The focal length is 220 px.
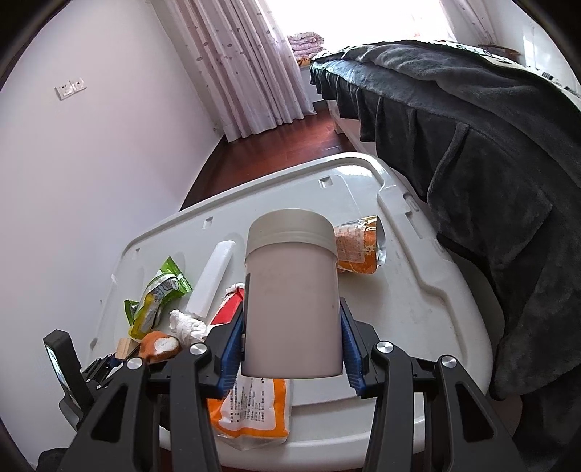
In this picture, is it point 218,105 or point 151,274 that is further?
point 218,105

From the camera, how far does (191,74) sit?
1.29 m

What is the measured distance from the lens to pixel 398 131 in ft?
0.97

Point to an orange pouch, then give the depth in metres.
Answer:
(358, 247), 0.191 metres

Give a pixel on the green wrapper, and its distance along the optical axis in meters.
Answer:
(159, 297), 0.281 meters

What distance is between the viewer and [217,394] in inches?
2.40

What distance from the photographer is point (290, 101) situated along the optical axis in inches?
62.14

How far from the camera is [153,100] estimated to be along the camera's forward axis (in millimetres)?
906

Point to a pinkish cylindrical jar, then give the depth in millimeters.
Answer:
(292, 301), 86 millimeters

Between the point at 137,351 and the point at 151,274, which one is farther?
the point at 151,274

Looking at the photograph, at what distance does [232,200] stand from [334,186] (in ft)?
0.66

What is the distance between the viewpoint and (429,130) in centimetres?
21.2

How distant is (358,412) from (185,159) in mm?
1510

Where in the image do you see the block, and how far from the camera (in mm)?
(125, 348), 225 mm

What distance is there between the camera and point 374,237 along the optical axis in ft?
0.61

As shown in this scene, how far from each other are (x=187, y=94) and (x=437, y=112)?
1.83 meters

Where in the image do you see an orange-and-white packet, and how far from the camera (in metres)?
(254, 410), 0.148 metres

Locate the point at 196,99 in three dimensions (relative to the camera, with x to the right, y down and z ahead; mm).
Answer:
(-811, -1281, 1424)

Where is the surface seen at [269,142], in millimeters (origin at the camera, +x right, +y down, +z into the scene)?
(-175, -836, 1559)

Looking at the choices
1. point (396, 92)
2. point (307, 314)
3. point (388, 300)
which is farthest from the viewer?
point (396, 92)

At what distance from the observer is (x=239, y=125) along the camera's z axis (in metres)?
1.70

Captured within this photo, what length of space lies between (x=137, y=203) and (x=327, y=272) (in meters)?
1.03

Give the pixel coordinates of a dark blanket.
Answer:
(472, 145)
